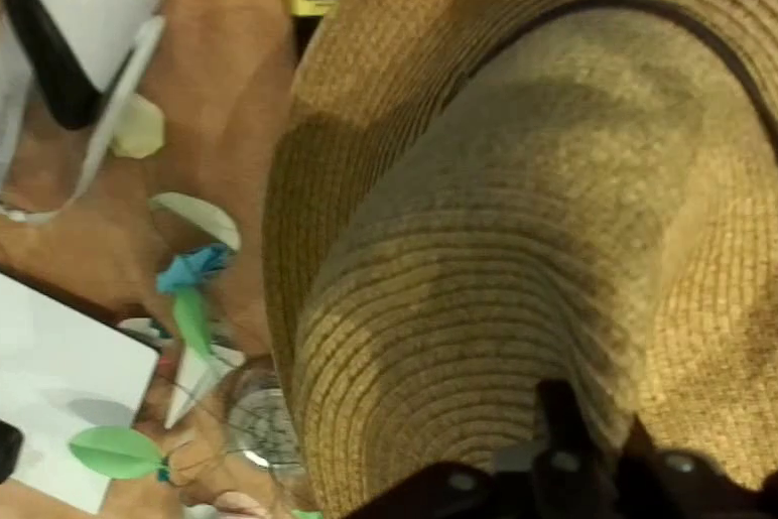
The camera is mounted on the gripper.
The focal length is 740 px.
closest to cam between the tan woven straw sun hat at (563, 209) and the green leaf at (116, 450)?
The tan woven straw sun hat sits closer.
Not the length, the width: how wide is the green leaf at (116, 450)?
4 cm wide.
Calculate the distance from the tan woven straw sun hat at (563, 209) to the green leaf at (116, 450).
roughly 46 cm
